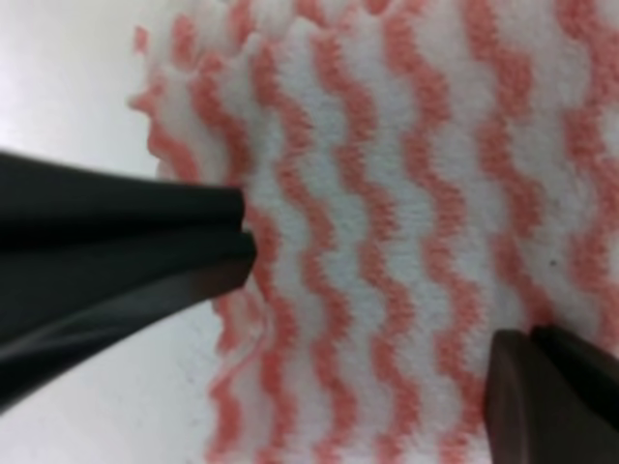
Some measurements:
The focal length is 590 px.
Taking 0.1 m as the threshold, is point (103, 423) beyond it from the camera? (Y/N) Y.
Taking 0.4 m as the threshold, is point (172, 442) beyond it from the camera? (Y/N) N.
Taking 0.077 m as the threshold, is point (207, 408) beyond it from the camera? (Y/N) Y.
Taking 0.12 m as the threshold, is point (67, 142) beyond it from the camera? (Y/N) Y.
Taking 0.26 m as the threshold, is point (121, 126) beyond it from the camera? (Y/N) N.
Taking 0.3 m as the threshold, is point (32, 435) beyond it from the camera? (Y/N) N.
